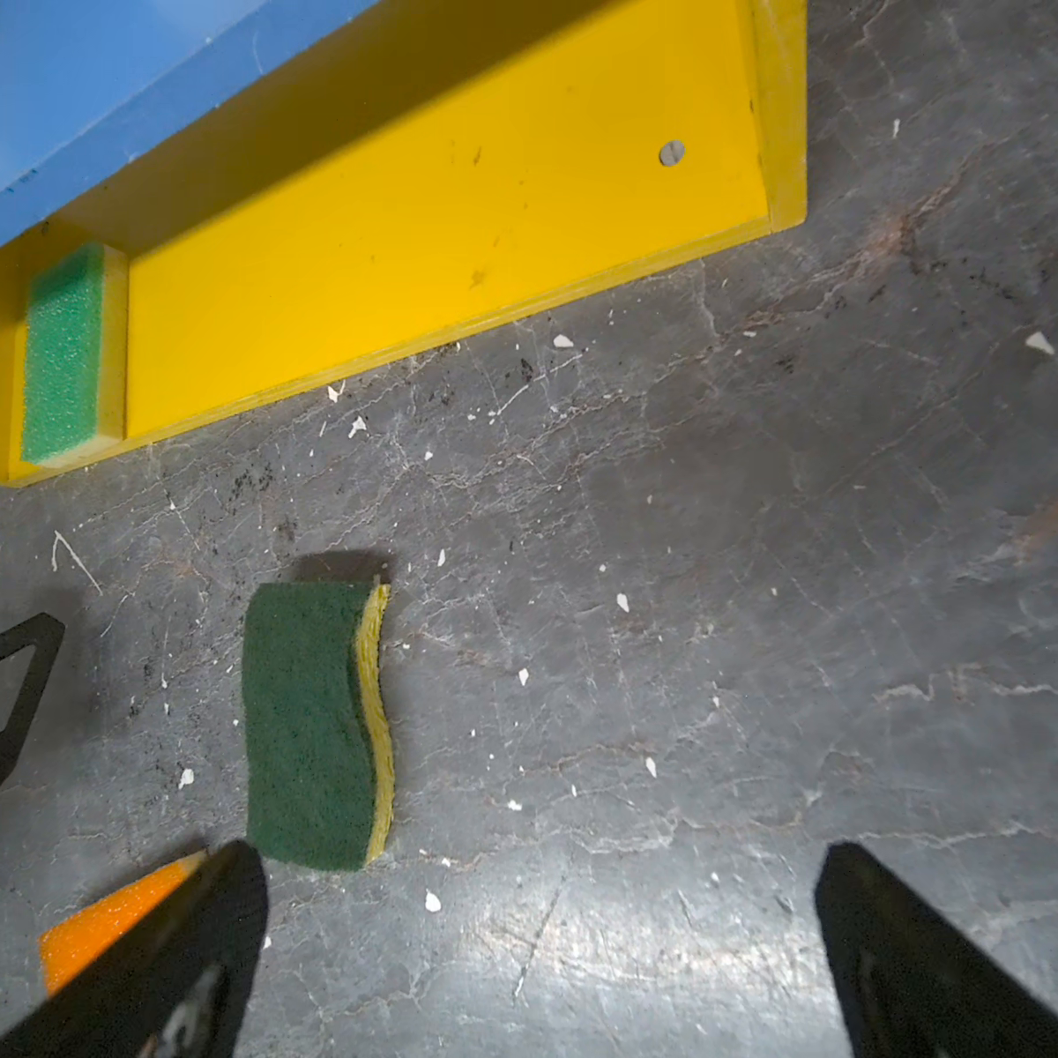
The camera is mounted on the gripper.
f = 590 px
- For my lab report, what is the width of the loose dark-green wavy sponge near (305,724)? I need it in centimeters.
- 6.6 centimeters
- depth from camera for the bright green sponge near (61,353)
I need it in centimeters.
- 34.8 centimeters
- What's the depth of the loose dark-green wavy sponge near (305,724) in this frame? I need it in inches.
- 10.0 inches
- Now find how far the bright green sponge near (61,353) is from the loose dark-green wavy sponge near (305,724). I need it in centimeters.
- 26.9 centimeters
